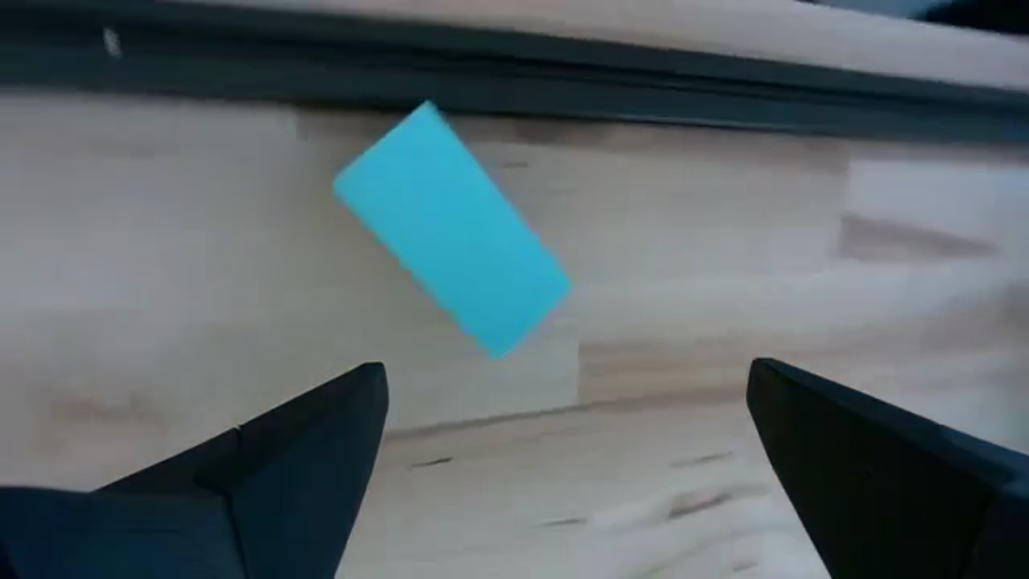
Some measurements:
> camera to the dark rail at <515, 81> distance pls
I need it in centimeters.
Along the camera's viewing axis, the dark rail at <515, 81> is 14.5 cm out.
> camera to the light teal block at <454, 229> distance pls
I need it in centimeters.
Along the camera's viewing axis, the light teal block at <454, 229> is 12.9 cm out.
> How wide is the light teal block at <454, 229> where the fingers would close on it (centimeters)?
From the image, the width of the light teal block at <454, 229> is estimated at 3.0 cm.
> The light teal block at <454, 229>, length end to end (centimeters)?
The length of the light teal block at <454, 229> is about 6.2 cm.
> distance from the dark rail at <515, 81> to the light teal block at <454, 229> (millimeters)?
The real-world distance between the dark rail at <515, 81> and the light teal block at <454, 229> is approximately 48 mm.
